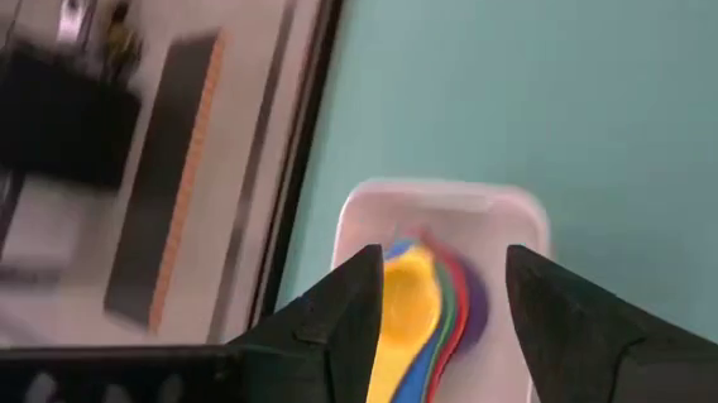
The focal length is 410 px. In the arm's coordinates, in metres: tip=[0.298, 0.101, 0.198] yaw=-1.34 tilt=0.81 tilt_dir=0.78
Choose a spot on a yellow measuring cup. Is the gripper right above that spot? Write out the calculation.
Yellow measuring cup: pixel (411, 289)
Spot straight below the gripper: (567, 301)
Error right in the image: about -0.081 m
Error up in the image: about 0.006 m
Image right, in the arm's axes = (cos(yaw), sin(yaw)) = (cos(-1.34), sin(-1.34)) = (0.229, -0.973)
Image up, in the arm's axes = (-sin(yaw), cos(yaw)) = (0.973, 0.229)
Move = error right * image right + error up * image up = -0.081 * (0.229, -0.973) + 0.006 * (0.973, 0.229) = (-0.013, 0.080) m
Target = tip + move = (0.298, 0.101) + (-0.013, 0.080) = (0.285, 0.181) m
Distance to move = sqrt((-0.013)^2 + 0.080^2) = 0.081 m
Lined up (within 0.02 m)? 0.081 >= 0.02, so no
